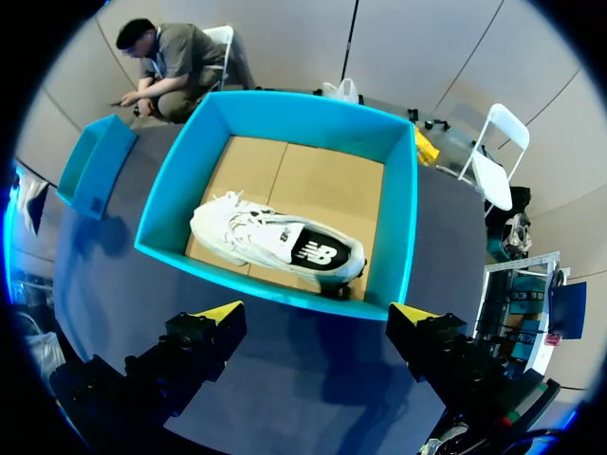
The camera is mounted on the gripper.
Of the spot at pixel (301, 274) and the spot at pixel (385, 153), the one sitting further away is the spot at pixel (385, 153).
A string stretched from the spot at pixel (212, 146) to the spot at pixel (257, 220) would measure 22.3 centimeters.
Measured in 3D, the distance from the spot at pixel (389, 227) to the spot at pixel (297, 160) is 22.5 centimeters.
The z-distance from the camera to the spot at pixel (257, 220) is 26.3 centimeters.
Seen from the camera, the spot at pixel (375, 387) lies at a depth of 29.9 centimeters.
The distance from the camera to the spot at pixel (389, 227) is 30.0 centimeters.
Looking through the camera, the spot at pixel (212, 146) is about 34.2 centimeters away.
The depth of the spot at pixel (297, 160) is 38.7 centimeters.
